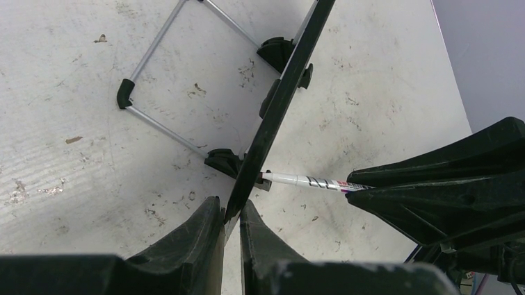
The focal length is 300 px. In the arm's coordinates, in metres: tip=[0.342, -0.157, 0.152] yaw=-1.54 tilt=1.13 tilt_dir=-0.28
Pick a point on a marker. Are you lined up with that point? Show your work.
Marker: pixel (311, 180)
Where the gripper would land if lowered straight down: (149, 208)
Offset right in the image: about 0.110 m
Offset up in the image: about 0.024 m
Image right, in the arm's axes = (cos(yaw), sin(yaw)) = (cos(-1.54), sin(-1.54)) = (0.031, -1.000)
Image up, in the arm's axes = (-sin(yaw), cos(yaw)) = (1.000, 0.031)
Move = offset right * image right + offset up * image up = 0.110 * (0.031, -1.000) + 0.024 * (1.000, 0.031) = (0.027, -0.109) m
Goal = tip + move = (0.342, -0.157) + (0.027, -0.109) = (0.369, -0.266) m
Length of the move = sqrt(0.027^2 + (-0.109)^2) = 0.112 m
Lined up (within 0.02 m)? 0.112 >= 0.02, so no
